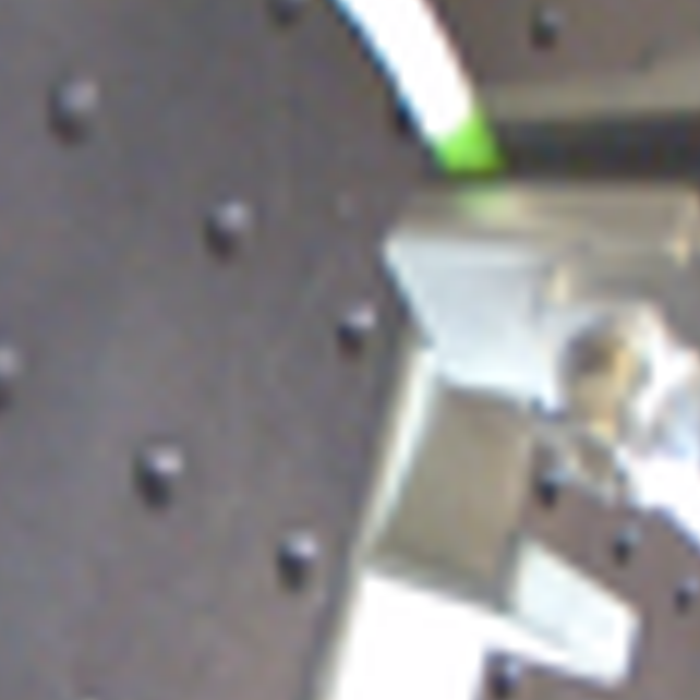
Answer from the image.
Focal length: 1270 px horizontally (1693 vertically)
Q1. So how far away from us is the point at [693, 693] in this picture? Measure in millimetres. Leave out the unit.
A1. 236

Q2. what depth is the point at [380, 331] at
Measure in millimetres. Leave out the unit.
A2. 171

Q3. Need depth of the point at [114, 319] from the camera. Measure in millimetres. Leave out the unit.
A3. 141

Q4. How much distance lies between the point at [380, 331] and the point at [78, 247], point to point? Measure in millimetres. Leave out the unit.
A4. 48

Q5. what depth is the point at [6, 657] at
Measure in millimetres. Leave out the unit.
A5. 133

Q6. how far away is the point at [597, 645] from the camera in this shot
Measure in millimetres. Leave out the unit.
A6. 167

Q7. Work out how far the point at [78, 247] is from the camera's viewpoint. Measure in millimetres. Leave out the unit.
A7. 138

